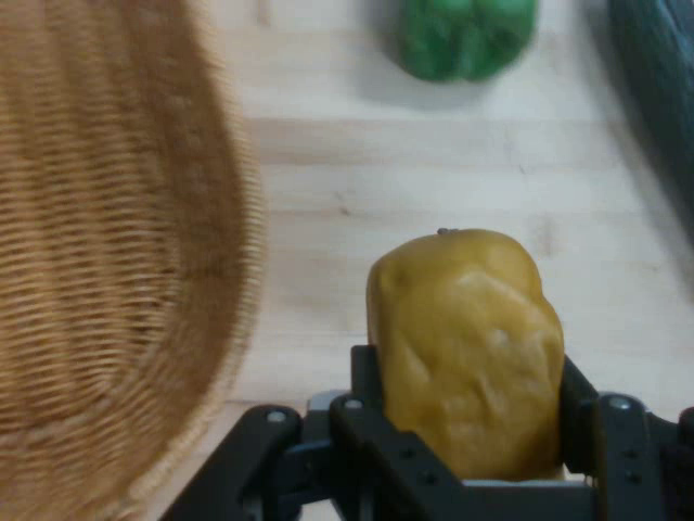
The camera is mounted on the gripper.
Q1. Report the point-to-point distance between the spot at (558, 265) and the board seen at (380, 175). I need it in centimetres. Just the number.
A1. 10.2

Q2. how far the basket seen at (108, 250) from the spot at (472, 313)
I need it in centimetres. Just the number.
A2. 22.1

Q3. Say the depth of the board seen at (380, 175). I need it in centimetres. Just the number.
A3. 34.0

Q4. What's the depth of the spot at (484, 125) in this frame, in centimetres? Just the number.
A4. 34.5

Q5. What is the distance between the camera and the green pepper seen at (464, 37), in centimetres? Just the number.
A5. 31.4

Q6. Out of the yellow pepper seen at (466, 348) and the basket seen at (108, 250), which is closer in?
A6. yellow pepper

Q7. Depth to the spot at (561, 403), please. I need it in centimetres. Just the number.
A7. 15.0

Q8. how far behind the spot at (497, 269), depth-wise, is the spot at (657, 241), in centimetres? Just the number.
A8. 18.4

